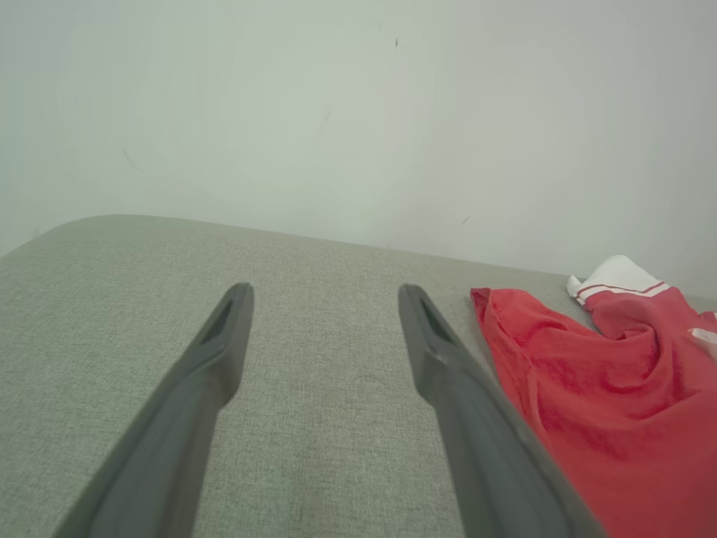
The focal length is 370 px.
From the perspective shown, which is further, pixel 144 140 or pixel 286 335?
pixel 144 140

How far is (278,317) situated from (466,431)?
240 mm

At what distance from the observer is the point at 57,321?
0.244 metres

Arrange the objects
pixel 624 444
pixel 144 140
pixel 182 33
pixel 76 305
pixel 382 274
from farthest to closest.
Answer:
pixel 144 140
pixel 182 33
pixel 382 274
pixel 76 305
pixel 624 444

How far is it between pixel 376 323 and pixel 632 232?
0.637 metres

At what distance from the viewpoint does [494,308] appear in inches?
13.16

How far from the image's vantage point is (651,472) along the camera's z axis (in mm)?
214

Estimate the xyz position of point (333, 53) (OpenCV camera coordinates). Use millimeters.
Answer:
(-37, -316, 539)

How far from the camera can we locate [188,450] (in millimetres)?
60

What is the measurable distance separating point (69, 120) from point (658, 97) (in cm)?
93.6

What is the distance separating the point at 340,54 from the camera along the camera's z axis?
0.541 metres

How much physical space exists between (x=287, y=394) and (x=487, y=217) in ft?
1.799

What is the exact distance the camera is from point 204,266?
343 millimetres

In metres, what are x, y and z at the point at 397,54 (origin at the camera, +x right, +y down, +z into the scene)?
(0.056, -0.314, 0.549)

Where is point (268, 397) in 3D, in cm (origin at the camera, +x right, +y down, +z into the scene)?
(-5.7, 8.3, 22.3)

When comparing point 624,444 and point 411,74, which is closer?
point 624,444

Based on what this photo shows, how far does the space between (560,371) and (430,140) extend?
0.429 metres

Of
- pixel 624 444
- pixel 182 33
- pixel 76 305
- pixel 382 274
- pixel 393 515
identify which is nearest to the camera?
pixel 393 515

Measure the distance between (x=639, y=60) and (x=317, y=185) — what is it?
52.2cm

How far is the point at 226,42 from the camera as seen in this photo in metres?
0.516

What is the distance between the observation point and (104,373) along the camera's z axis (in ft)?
0.697

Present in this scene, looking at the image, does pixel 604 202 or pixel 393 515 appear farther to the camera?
pixel 604 202

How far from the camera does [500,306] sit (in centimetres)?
33.8
